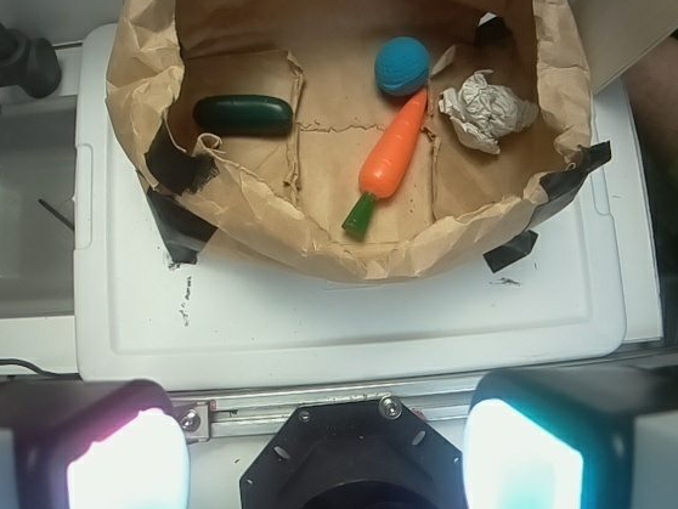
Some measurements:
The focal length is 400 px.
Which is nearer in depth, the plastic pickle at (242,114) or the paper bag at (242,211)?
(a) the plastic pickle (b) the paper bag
(b) the paper bag
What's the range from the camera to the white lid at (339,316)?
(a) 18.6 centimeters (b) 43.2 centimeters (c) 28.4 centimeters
(c) 28.4 centimeters
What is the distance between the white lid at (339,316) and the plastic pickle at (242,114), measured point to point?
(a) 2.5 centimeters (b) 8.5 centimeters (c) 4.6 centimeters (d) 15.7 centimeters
(d) 15.7 centimeters
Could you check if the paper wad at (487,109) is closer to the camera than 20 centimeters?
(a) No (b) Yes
(a) No
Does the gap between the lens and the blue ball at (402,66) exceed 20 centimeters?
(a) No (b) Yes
(b) Yes
